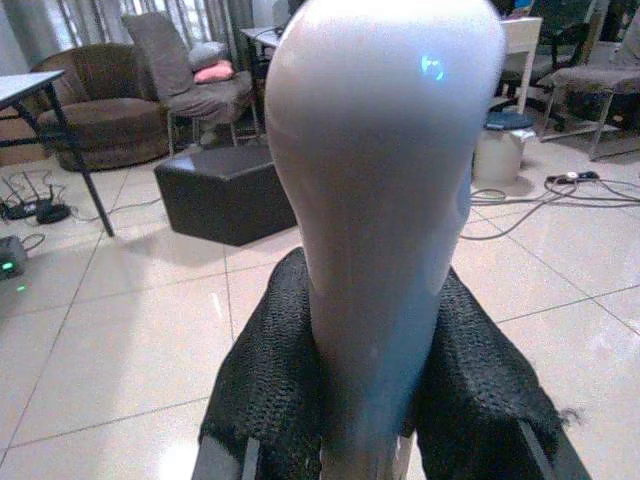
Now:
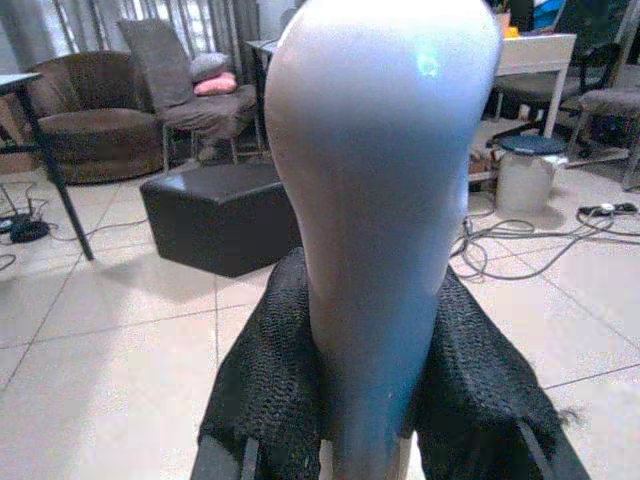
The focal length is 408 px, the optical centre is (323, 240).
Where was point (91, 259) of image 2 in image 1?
[112, 235]
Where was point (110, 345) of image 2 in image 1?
[138, 304]
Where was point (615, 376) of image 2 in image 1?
[560, 312]
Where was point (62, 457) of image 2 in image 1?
[111, 386]
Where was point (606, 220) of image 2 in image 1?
[570, 187]
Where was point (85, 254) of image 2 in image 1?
[106, 231]
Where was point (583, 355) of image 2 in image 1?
[536, 297]
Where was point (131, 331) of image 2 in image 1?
[155, 292]
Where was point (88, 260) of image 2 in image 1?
[109, 236]
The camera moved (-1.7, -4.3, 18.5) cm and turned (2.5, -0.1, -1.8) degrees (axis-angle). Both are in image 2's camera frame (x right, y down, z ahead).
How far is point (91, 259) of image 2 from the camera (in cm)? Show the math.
Match in image 1: (112, 235)
Lens distortion: small
Without the rotation = (112, 235) rotated by (-2.5, 0.1, 1.8) degrees = (113, 246)
Shift in x = 113 - 91 = 22 px
Pixels from centre = 113 - 323 = -210 px
Depth = (focal length * move right - pixels from centre * move ahead) / shift = (408 * (-1.7) - (-210) * 18.5) / 22 = (-693.6 - (-3885)) / 22 = 3191.4 / 22 = 145.1 cm
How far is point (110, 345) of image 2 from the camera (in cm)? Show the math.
Match in image 1: (138, 304)
Lens distortion: small
Without the rotation = (138, 304) rotated by (-2.5, 0.1, 1.8) degrees = (135, 316)
Shift in y = 316 - 345 = -29 px
Pixels from centre = 316 - 240 = 76 px
Depth = (focal length * move down - pixels from centre * move ahead) / shift = (408 * (-4.3) - 76 * 18.5) / (-29) = (-1754.4 - 1406) / (-29) = -3160.4 / (-29) = 109.0 cm
